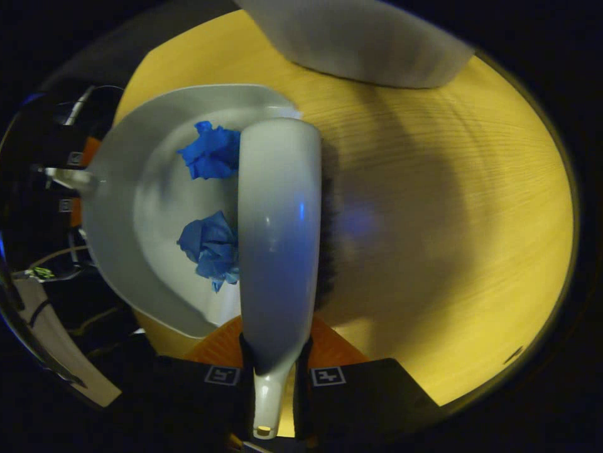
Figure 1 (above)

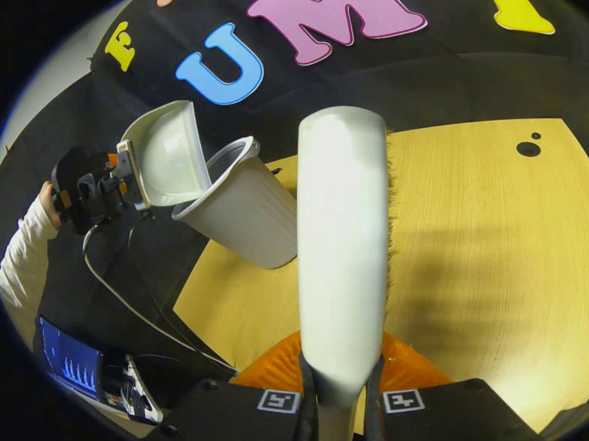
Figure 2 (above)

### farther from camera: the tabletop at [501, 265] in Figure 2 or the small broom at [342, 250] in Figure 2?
The tabletop.

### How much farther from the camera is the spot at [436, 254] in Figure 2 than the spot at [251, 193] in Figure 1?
22.6 centimeters.

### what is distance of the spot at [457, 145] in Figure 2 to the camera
Approx. 42.0 centimeters.

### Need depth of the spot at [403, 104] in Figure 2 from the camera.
Approx. 50.8 centimeters.

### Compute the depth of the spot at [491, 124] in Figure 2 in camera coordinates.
Approx. 39.1 centimeters.

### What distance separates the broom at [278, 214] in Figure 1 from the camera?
Approx. 7.9 centimeters.

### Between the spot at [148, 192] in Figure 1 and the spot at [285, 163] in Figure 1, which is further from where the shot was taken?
The spot at [148, 192] in Figure 1.

